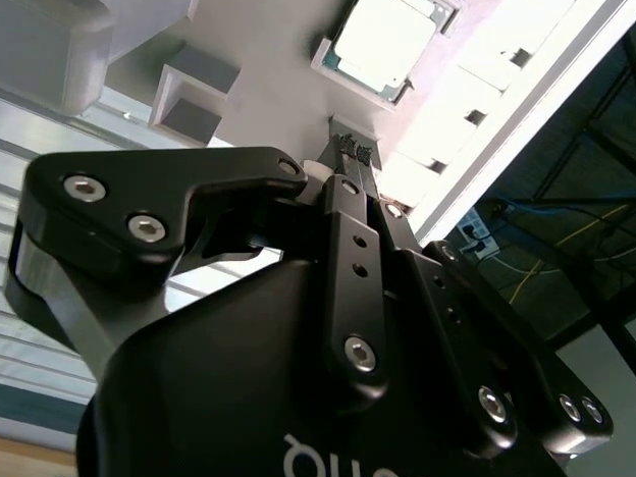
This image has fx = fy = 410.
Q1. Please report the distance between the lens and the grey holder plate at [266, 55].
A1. 22.8 cm

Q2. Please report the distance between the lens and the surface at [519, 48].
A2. 22.9 cm

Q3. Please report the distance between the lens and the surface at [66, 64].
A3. 9.9 cm

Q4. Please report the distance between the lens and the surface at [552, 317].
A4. 155.4 cm

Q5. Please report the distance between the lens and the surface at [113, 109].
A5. 25.5 cm

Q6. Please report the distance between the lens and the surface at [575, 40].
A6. 22.5 cm

